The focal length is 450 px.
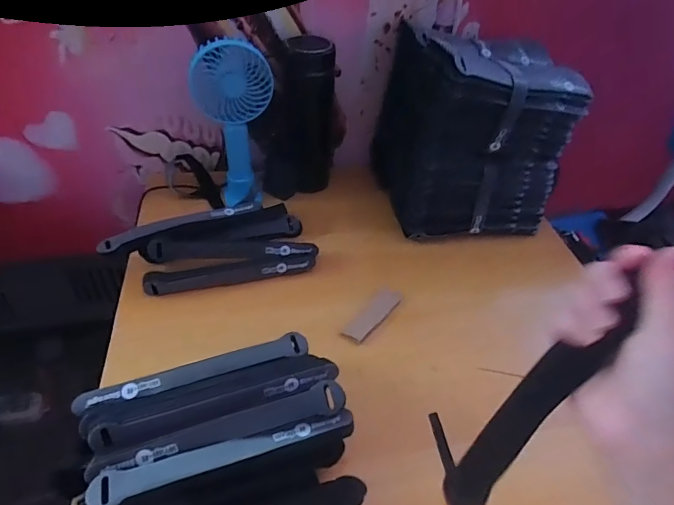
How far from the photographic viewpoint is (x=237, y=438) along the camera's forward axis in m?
0.357

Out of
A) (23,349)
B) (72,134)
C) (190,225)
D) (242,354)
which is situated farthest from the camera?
(23,349)

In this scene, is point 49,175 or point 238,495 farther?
point 49,175

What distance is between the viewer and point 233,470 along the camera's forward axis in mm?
360

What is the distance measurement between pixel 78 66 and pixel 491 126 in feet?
1.901

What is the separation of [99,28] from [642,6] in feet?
3.642

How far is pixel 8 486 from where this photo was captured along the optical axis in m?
0.843

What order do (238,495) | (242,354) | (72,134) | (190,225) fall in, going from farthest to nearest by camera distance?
(72,134)
(190,225)
(242,354)
(238,495)

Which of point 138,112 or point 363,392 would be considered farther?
point 138,112

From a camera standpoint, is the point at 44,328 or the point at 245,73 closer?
the point at 245,73

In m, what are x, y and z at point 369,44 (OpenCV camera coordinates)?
(0.052, -0.333, 0.712)

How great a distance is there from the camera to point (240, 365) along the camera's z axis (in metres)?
0.410

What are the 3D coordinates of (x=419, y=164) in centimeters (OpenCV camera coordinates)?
(11.1, -11.8, 59.8)

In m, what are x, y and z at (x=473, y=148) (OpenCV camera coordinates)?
(0.183, -0.139, 0.594)

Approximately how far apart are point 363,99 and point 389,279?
0.352m

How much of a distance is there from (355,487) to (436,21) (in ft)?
2.296

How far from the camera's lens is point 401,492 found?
1.331 feet

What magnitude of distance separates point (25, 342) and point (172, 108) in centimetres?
72.0

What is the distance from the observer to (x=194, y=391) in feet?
1.254

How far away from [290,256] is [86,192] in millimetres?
411

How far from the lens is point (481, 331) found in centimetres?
48.4

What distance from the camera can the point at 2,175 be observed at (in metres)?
0.695

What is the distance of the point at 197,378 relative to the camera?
398 millimetres
